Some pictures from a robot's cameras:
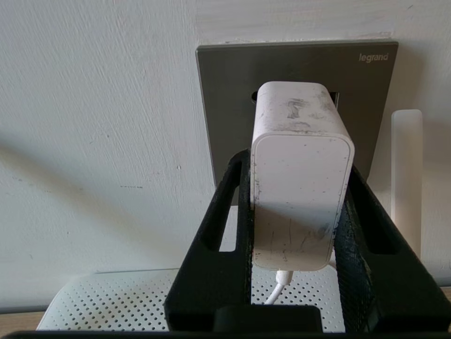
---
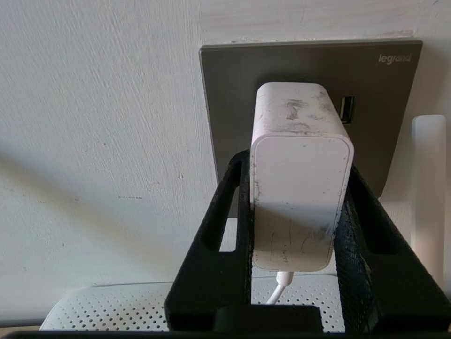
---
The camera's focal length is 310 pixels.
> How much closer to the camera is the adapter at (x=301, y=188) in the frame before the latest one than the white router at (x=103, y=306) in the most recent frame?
11.2 cm
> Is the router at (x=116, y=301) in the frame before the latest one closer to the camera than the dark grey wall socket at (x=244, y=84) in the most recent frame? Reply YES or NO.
NO
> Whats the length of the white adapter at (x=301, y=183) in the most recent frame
7.3 cm
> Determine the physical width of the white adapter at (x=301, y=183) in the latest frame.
3.0 cm
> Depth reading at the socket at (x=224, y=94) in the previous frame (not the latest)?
14.4 cm
